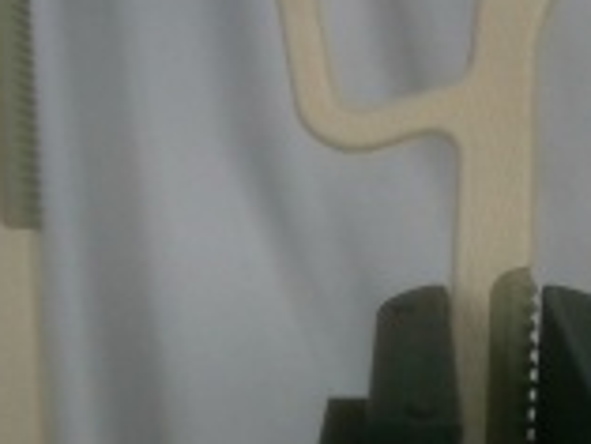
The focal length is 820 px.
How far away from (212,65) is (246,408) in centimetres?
6.9

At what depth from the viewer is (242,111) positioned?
0.169m

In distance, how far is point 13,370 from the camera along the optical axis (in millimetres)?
156

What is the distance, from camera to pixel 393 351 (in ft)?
0.271

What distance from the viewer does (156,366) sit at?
156mm

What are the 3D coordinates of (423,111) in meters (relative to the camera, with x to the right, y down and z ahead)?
(0.015, -0.013, 0.097)

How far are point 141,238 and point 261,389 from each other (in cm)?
3.7

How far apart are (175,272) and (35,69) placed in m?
0.050

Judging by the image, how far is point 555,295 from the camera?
3.49 inches

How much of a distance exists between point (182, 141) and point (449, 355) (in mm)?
99

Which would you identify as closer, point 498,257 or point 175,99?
point 498,257

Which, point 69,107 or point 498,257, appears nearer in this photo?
point 498,257

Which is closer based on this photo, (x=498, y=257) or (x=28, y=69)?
(x=498, y=257)

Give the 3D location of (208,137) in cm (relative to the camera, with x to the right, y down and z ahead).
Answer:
(-1.6, -1.6, 16.8)

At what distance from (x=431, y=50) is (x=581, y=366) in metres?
0.106

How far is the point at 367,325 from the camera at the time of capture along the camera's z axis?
155mm

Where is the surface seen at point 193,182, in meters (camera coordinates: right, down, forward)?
(-0.019, -0.007, 0.165)

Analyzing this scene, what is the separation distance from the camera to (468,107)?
3.76 inches

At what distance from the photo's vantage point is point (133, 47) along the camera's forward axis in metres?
0.174

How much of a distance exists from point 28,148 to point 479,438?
11.2cm

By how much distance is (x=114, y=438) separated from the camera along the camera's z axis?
0.501 ft
